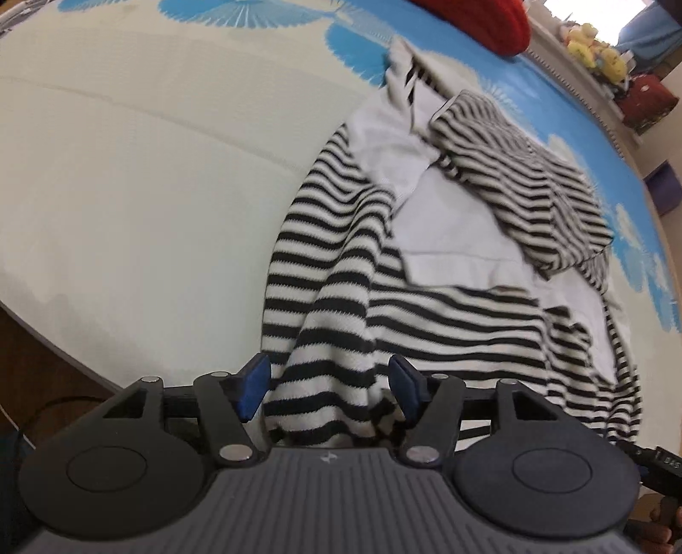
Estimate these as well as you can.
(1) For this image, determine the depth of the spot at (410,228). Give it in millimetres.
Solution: 256 millimetres.
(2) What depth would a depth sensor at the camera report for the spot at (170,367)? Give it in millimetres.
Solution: 170 millimetres.
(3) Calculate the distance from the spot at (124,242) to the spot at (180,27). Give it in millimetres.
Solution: 340 millimetres.
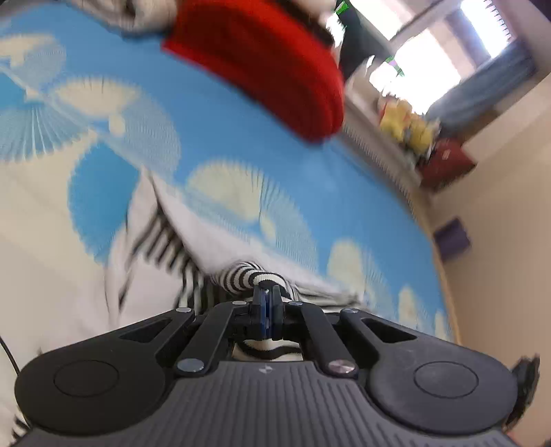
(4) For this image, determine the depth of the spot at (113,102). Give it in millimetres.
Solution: 322 millimetres.
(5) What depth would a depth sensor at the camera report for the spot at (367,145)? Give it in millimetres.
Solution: 1129 millimetres.
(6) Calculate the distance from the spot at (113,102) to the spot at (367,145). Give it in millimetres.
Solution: 1101 millimetres.
